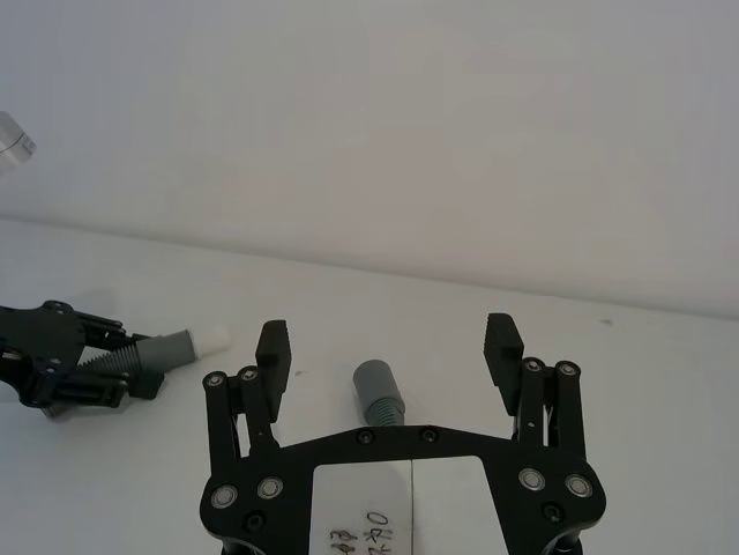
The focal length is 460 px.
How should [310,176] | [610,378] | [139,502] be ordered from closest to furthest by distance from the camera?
[139,502] < [610,378] < [310,176]

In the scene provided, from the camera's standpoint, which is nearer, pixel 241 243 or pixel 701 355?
pixel 701 355

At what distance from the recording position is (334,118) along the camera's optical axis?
0.377 metres

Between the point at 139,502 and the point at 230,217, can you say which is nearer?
the point at 139,502

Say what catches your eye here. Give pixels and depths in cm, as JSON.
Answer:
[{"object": "collar", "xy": [379, 387], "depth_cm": 27.6}]

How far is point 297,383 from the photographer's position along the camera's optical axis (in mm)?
319

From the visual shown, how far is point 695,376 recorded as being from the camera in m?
0.312

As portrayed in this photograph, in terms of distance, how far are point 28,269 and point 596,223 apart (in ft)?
1.676

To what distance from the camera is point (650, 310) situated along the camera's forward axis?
375mm

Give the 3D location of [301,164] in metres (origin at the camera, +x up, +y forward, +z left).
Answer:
(0.101, 0.407, 0.063)

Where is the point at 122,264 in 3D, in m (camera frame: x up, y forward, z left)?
(0.013, 0.437, 0.241)

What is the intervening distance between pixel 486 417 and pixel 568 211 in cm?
18.3

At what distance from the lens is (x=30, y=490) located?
0.806 ft

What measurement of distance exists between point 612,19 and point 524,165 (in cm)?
11.0

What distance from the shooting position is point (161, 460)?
26.6 centimetres

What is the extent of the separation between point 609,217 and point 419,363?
193 millimetres

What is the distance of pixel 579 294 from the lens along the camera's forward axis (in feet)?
1.304

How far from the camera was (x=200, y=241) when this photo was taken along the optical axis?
19.01 inches
